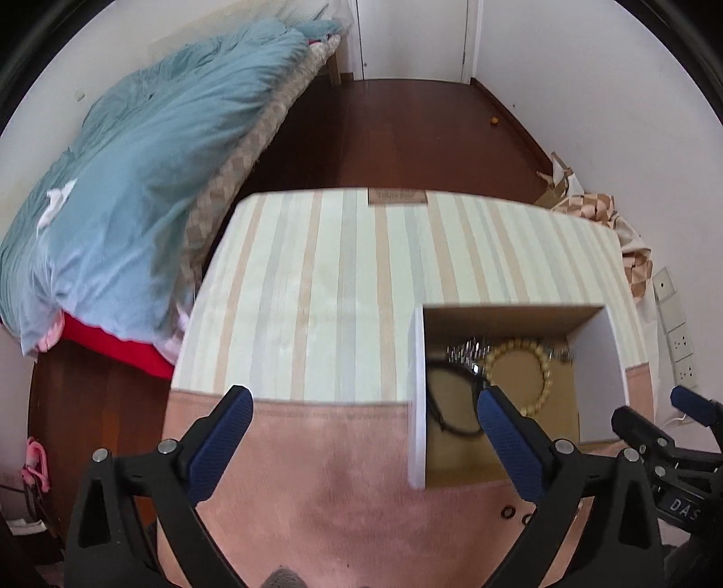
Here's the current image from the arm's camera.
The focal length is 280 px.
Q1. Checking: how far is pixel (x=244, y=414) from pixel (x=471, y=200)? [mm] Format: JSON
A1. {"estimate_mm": 348}

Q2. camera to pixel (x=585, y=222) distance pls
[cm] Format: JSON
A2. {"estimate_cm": 30.7}

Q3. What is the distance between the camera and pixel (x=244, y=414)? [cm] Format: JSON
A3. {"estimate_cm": 9.8}

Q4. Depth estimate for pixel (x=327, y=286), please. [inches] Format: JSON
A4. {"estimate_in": 11.0}

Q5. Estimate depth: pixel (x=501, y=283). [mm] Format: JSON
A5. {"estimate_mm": 268}

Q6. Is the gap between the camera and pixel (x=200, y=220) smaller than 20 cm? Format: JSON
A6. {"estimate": false}

